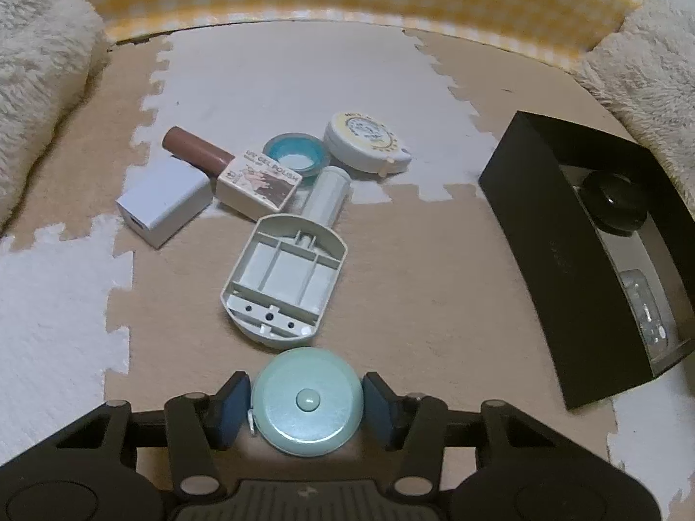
1. A curtain is lowered over the photo from its top edge. Which of the round mint-green tape measure or the white charger block @ [161, 206] gets covered first?
the white charger block
2. Going straight to the white charger block @ [161, 206] from the round mint-green tape measure, does the wrist move toward the image's left or right side?
left
3. After applying np.flipud to the image, which would appear higher, the round mint-green tape measure or the white tube?
the round mint-green tape measure
4. If the white charger block @ [161, 206] and the white tube swapped places, which one would move leftward in the picture, the white charger block @ [161, 206] or the white tube?
the white tube
